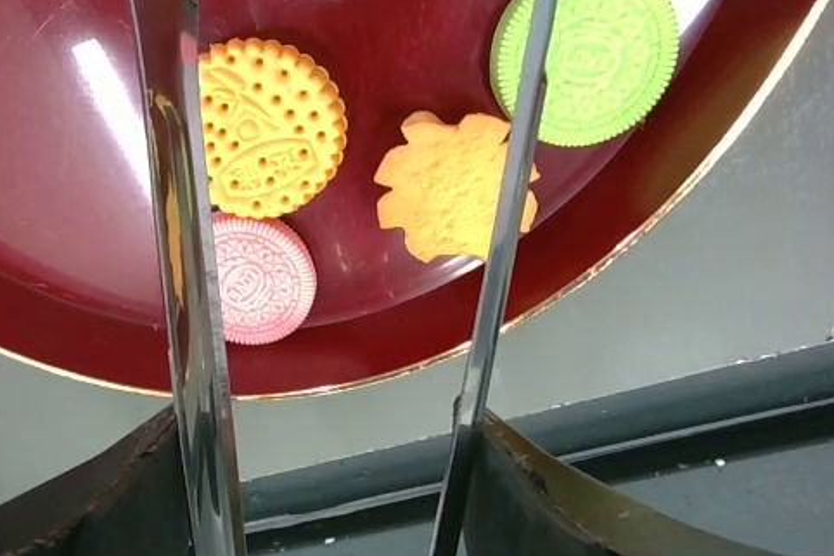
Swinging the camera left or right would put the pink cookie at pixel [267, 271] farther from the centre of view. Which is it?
Right.

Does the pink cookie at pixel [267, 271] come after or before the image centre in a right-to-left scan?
After.

